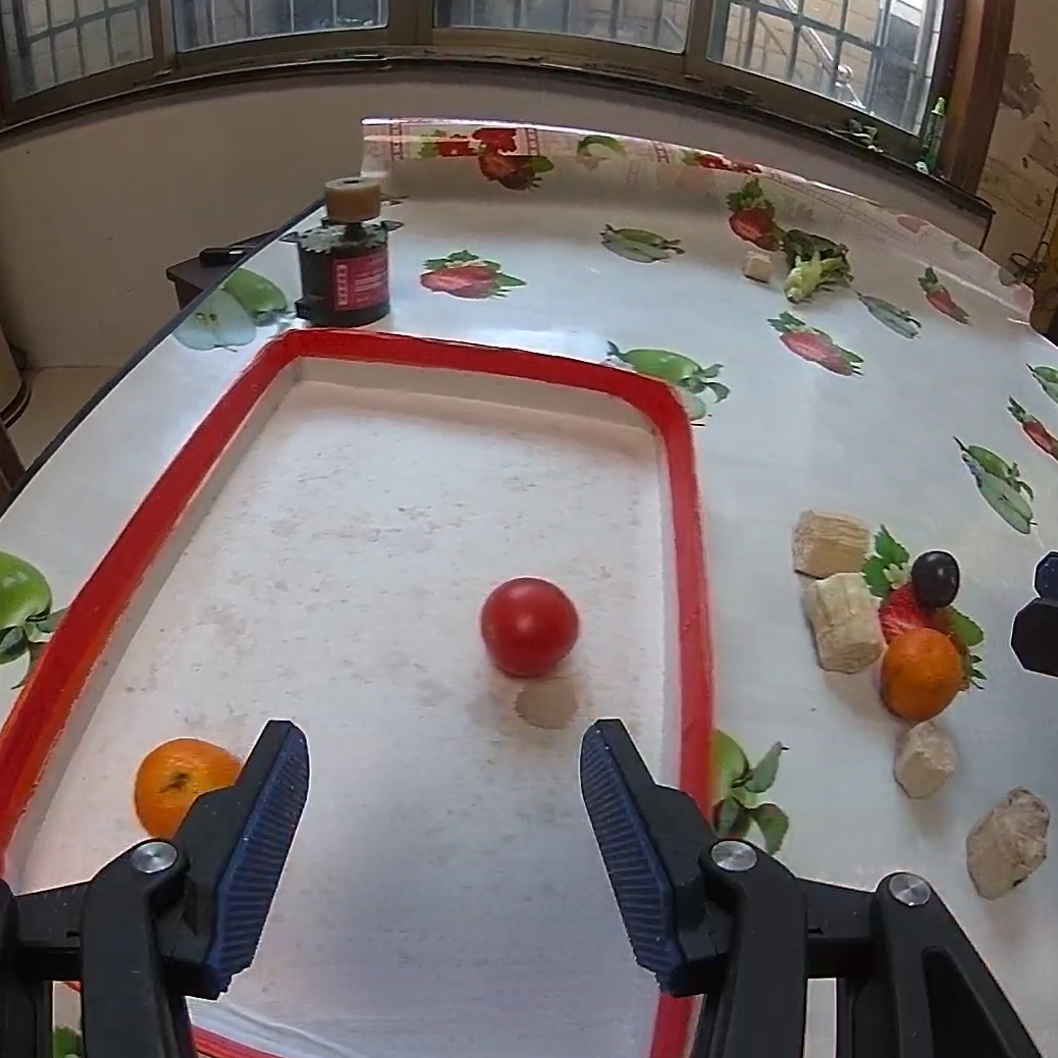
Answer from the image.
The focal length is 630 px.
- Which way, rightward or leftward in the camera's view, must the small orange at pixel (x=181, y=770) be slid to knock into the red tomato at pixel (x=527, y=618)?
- rightward
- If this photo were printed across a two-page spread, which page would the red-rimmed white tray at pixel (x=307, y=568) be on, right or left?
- left
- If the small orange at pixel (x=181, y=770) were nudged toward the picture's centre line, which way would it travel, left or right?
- right
